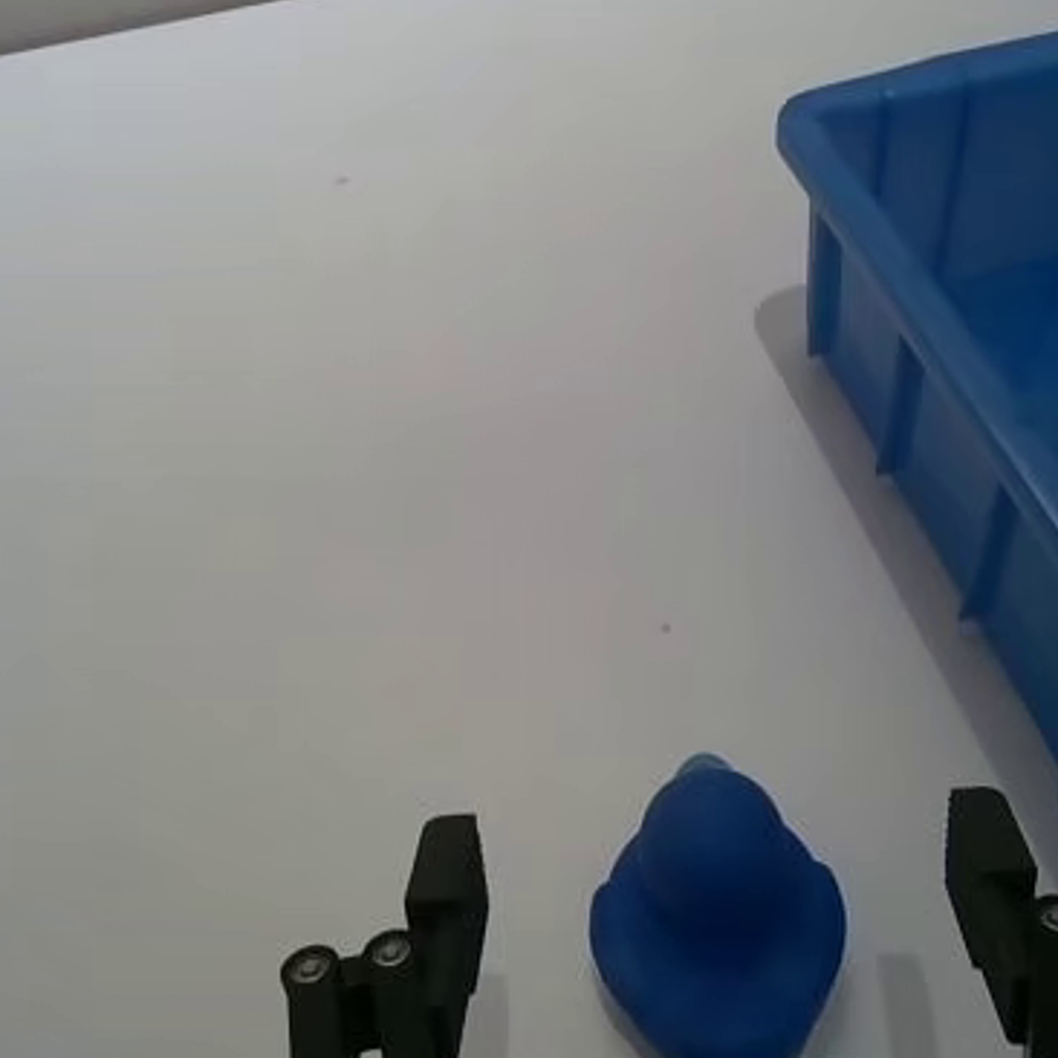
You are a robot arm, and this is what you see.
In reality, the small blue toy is 4.3 centimeters wide.
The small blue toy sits 18.6 centimeters from the camera.
